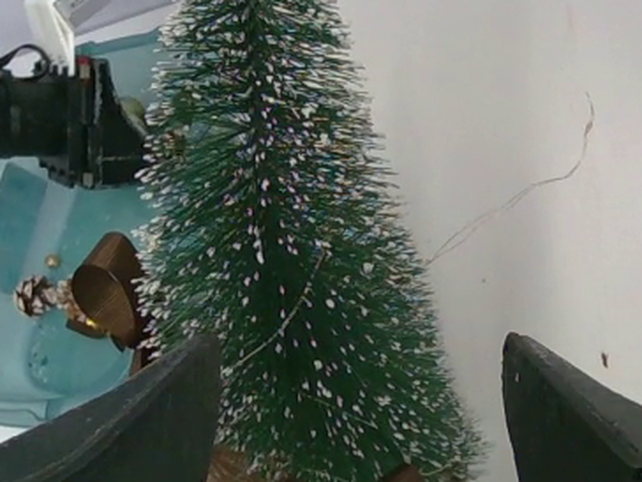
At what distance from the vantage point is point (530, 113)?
1.792ft

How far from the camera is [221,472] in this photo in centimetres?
22.3

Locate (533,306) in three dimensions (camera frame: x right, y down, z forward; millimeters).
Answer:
(150, 46, 477)

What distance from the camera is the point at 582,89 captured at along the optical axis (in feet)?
1.76

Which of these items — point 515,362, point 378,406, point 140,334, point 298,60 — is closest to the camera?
point 515,362

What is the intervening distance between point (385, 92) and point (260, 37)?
0.46m

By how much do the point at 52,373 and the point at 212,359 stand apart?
558 millimetres

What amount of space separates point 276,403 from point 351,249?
0.174ft

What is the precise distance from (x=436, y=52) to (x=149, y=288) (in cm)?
47.5

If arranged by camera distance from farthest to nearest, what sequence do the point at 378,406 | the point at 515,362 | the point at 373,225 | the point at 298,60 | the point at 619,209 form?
the point at 619,209 > the point at 378,406 > the point at 373,225 > the point at 298,60 > the point at 515,362

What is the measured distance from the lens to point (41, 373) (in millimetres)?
651

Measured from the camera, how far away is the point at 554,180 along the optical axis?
0.51m

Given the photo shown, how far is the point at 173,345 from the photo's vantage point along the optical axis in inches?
8.03

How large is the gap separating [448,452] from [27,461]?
225 mm

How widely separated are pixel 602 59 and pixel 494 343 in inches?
9.73

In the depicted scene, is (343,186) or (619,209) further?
(619,209)

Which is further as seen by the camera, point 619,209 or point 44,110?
point 44,110

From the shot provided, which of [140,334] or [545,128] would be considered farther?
[545,128]

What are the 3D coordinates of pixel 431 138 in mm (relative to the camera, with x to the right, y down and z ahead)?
(93, -85, 577)

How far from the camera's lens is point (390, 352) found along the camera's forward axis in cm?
20.9

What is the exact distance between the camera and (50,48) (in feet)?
1.74

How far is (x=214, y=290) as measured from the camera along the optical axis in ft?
0.64

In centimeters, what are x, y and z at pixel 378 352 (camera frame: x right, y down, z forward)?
(1.7, 3.3, 20.6)
